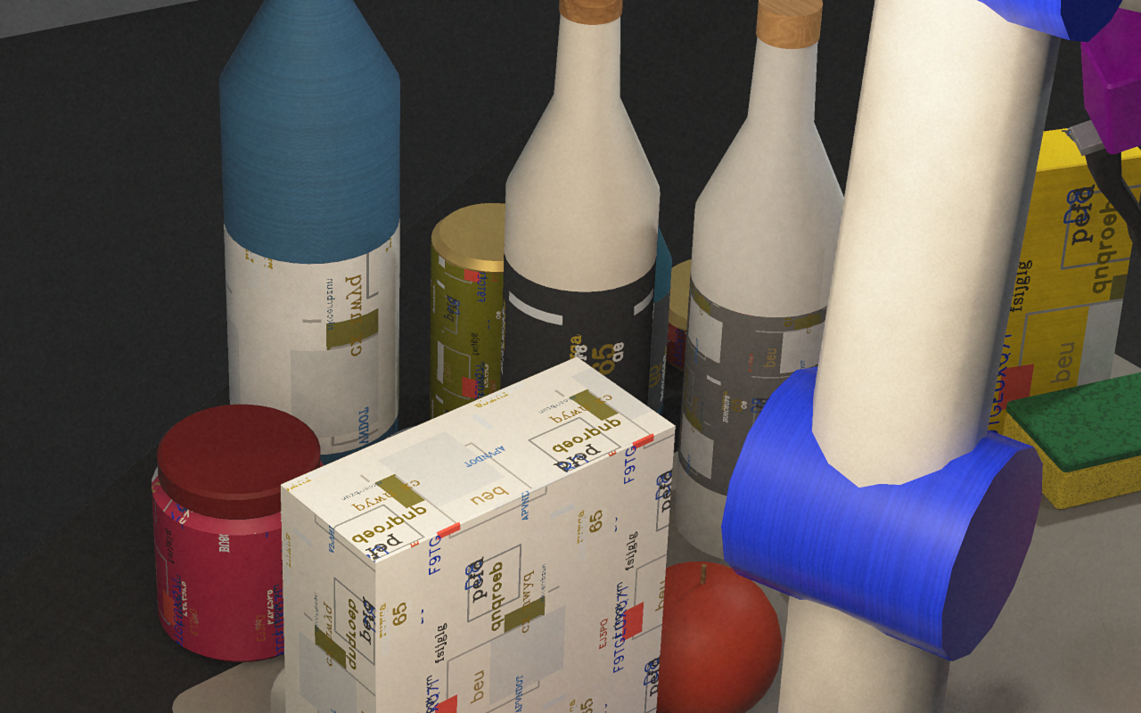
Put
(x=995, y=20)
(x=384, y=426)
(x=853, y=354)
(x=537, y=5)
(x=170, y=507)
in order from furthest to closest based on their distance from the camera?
(x=537, y=5)
(x=384, y=426)
(x=170, y=507)
(x=853, y=354)
(x=995, y=20)

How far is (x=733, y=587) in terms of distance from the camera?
139.8 cm

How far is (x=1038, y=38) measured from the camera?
1.11 meters

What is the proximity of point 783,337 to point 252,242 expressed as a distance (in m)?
0.26

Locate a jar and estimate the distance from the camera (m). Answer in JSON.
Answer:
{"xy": [225, 528], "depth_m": 1.401}

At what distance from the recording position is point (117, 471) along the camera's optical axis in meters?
3.08

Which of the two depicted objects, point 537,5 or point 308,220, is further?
point 537,5

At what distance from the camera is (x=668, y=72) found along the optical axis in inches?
77.47

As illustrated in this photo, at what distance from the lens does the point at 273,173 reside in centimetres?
143.9

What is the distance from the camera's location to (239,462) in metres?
1.42

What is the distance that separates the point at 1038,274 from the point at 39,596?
543 millimetres

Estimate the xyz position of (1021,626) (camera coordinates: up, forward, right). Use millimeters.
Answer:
(-135, 1496, 225)

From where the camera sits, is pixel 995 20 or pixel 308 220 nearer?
pixel 995 20

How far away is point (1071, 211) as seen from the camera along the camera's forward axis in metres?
1.56

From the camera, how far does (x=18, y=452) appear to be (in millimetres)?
3105

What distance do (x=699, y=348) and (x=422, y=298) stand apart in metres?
0.29

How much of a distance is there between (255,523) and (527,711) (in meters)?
0.19

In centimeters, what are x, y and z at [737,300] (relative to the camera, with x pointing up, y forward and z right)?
(2.7, 144.7, 8.1)
